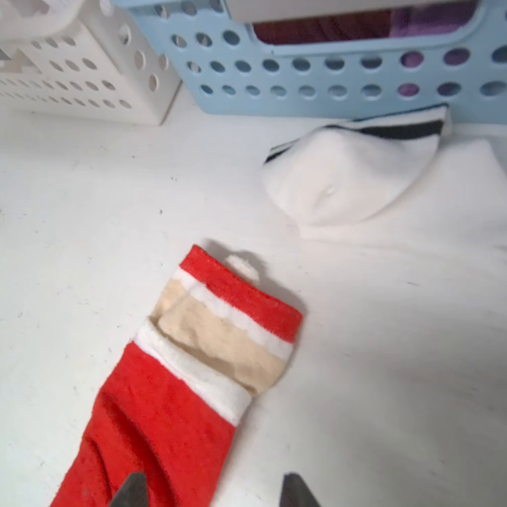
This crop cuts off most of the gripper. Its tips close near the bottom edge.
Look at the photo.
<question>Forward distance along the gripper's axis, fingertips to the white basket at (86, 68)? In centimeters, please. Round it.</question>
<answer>17 centimeters.</answer>
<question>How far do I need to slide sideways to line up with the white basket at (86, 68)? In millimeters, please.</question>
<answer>Left: 71 millimeters.</answer>
